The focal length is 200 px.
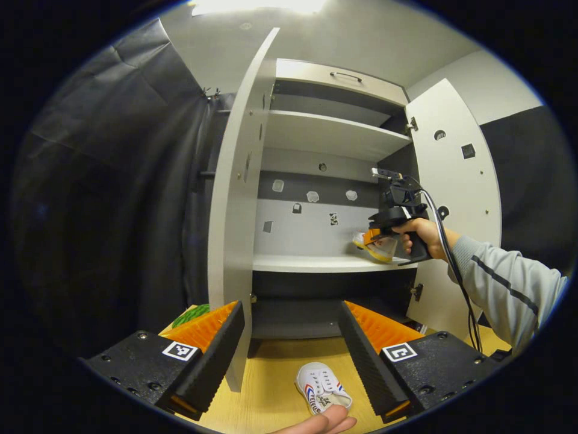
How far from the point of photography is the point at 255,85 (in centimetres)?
19.2

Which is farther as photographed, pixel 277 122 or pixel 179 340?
pixel 277 122

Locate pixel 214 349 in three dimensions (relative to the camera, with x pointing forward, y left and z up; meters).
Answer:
(0.070, 0.039, -0.076)

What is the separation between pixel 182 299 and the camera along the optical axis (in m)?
0.766

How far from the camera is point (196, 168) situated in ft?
2.927

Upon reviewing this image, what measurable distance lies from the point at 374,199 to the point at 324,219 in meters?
0.247

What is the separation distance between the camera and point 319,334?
14.43 inches

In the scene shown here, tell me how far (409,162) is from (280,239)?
0.548 m

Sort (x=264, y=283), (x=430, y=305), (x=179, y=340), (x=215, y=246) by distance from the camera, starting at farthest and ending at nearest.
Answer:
(x=264, y=283) > (x=430, y=305) > (x=215, y=246) > (x=179, y=340)

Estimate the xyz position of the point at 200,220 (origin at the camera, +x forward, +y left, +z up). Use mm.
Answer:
(860, 426, -20)

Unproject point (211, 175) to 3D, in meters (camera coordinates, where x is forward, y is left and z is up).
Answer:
(0.891, 0.392, 0.235)

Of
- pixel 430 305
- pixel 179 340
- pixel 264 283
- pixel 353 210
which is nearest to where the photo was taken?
pixel 179 340

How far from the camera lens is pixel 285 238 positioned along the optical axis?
27.40 inches

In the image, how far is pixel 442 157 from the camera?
35.4 cm

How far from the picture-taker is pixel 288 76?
0.448 m

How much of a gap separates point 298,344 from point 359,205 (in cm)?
61.4

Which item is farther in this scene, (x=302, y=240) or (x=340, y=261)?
(x=302, y=240)

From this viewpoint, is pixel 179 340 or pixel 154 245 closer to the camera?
pixel 179 340

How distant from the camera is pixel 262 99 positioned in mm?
271

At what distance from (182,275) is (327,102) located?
1.065m

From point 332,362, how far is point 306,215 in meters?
0.567

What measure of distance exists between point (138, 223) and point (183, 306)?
51.6 cm

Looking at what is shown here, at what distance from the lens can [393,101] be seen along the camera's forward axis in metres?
0.482
